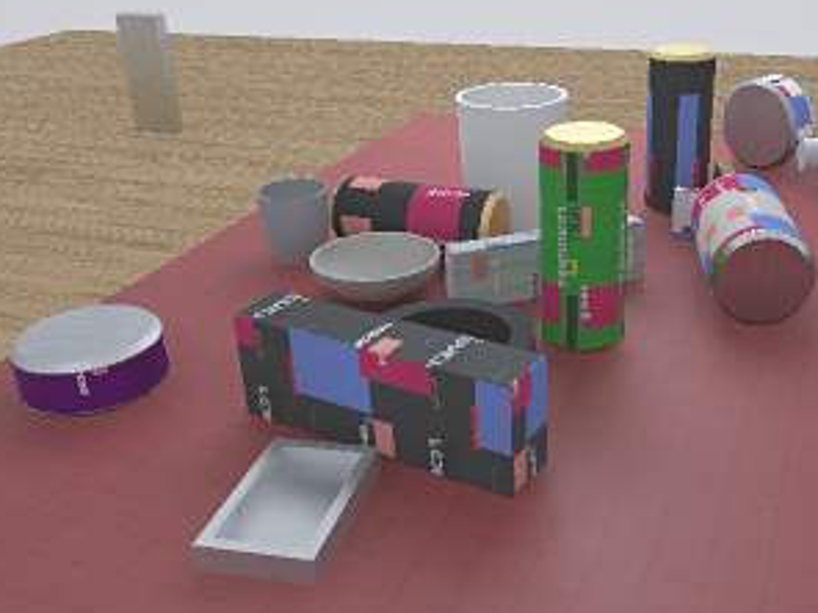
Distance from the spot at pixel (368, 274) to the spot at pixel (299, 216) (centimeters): 7
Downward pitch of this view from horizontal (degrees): 25
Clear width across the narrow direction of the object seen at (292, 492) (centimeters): 4
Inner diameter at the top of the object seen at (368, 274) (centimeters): 9
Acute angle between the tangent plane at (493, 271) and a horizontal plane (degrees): 90
